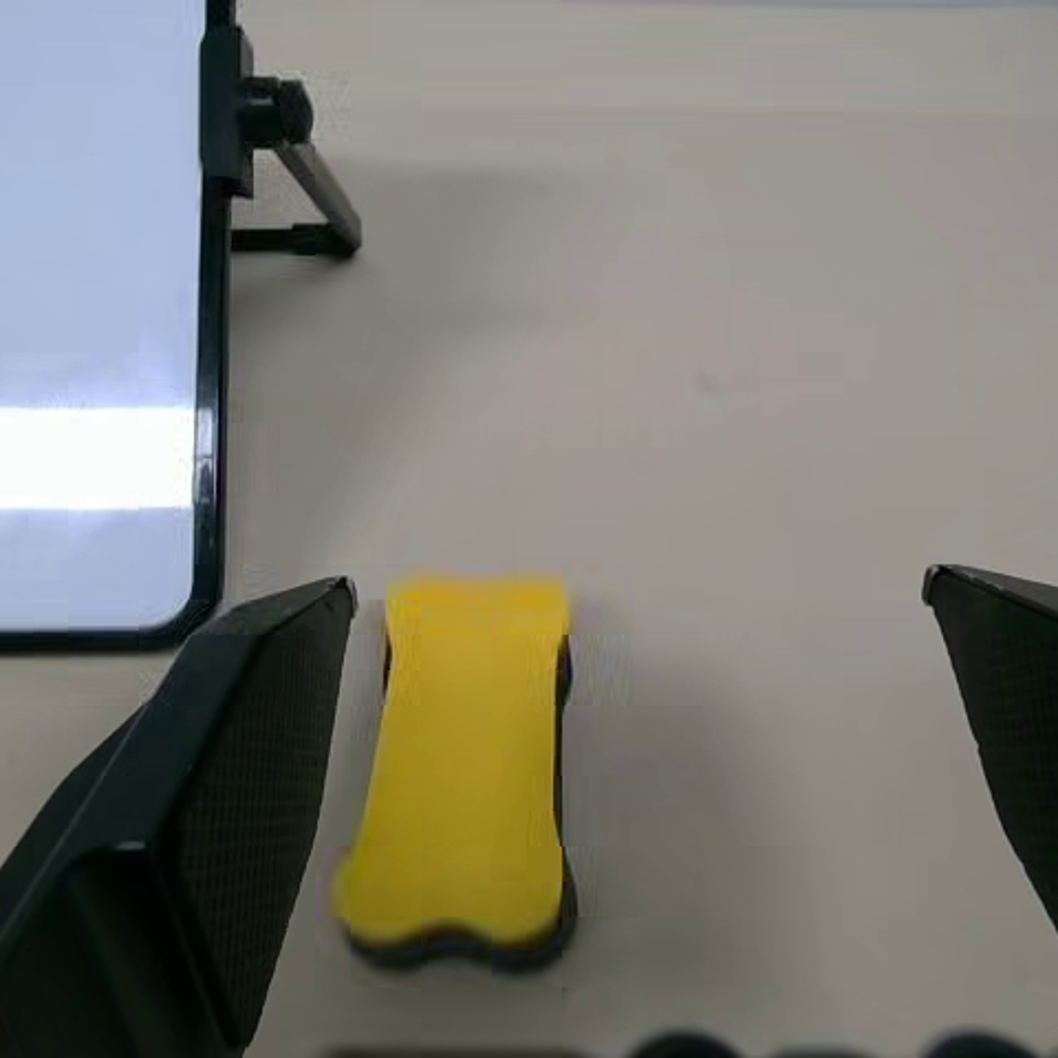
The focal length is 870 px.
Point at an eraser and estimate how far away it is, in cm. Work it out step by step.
Position in the image: (457, 759)
Edge pixels: (455, 580), (455, 955)
Apparent span = 955 - 580 = 375 px
Real span ≈ 6.3 cm
Distance from the camera = focal length * real span / apparent span = 870 * 6.3 / 375 = 14.6 cm
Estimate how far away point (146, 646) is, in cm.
16.0
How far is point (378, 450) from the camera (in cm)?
19.5
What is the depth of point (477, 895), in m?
0.13
